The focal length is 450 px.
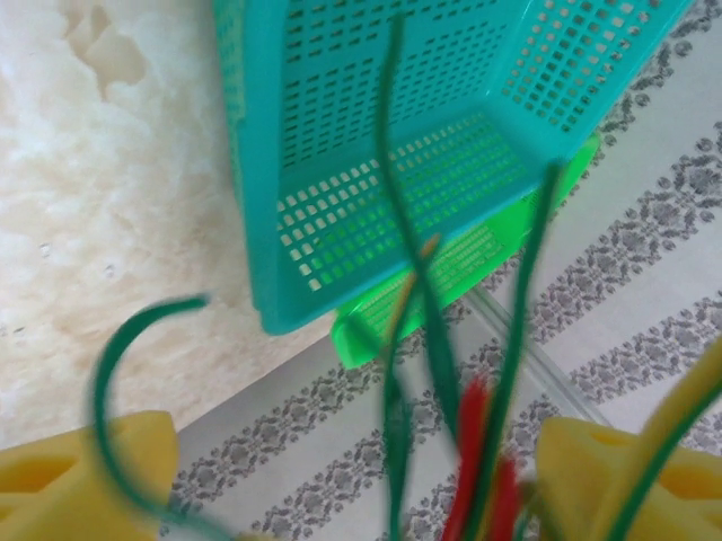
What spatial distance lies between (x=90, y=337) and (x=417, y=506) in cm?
58.7

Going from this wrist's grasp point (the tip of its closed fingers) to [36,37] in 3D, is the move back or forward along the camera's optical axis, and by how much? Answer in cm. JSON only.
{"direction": "forward", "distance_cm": 8.8}

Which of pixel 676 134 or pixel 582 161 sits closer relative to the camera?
pixel 676 134

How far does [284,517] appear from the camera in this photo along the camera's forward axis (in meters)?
0.702

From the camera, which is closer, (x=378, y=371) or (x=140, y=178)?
(x=140, y=178)

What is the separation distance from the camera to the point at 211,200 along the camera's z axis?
12.79 inches

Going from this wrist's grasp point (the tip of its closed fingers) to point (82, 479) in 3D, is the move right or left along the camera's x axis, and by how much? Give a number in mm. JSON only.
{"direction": "left", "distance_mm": 41}

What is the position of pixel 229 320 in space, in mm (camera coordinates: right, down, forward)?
(-137, 51, 492)

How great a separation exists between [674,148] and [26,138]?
566mm

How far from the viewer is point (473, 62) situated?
38.9 centimetres

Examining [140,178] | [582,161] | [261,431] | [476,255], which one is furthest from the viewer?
[261,431]

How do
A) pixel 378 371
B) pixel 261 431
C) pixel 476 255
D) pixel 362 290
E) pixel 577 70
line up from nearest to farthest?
pixel 362 290
pixel 577 70
pixel 476 255
pixel 261 431
pixel 378 371

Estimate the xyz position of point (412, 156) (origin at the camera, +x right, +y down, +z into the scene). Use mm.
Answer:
(53, -106, 398)

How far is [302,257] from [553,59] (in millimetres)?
281

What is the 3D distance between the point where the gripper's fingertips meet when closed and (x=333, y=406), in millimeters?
725

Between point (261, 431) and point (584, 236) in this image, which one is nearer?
point (584, 236)

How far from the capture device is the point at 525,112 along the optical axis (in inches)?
16.89

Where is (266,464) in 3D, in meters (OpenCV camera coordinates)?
(-0.144, 0.317, 0.735)

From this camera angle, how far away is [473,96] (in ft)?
1.417

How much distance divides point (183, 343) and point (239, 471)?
36.2 centimetres

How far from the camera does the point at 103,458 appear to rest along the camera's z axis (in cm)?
7.1

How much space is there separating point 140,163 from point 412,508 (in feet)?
2.238

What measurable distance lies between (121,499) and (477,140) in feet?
1.382

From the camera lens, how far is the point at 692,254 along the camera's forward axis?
1.677 ft

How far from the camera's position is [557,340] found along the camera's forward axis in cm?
78.8

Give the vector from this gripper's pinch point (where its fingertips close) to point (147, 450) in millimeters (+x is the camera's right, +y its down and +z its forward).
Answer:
(-40, -1, -11)

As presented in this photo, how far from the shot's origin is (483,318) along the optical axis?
888mm
